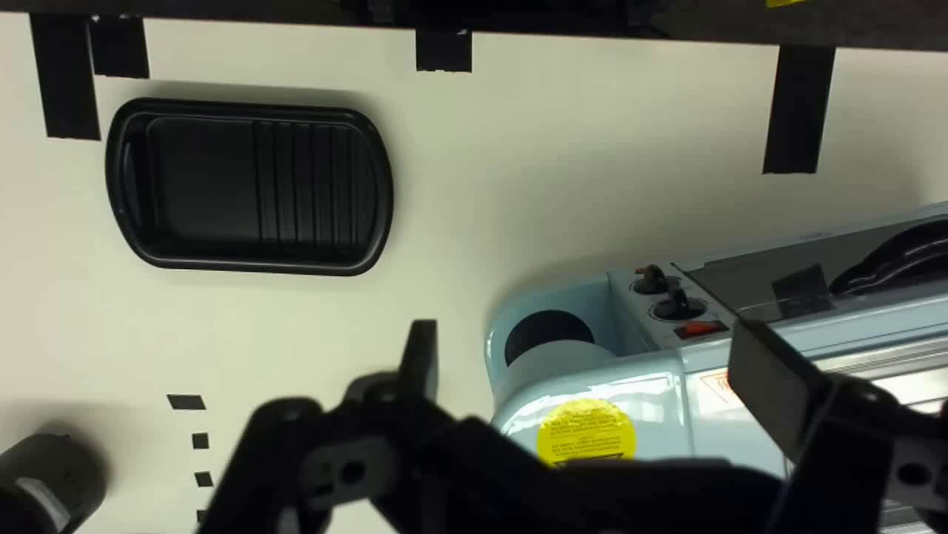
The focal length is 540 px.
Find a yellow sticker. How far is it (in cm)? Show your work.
Pixel: (585, 430)
Edges: (537, 433), (633, 426)
Size in pixels = sqrt((633 - 537)^2 + (433 - 426)^2) = 96 px
Actual size: about 6.3 cm
Distance = focal length * actual size / size in pixels = 540 * 6.3 / 96 = 35.4 cm
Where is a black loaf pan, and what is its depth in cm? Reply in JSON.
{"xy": [248, 186], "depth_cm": 52.0}
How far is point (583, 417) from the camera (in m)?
0.354
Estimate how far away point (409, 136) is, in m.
0.510
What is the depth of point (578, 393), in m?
0.349
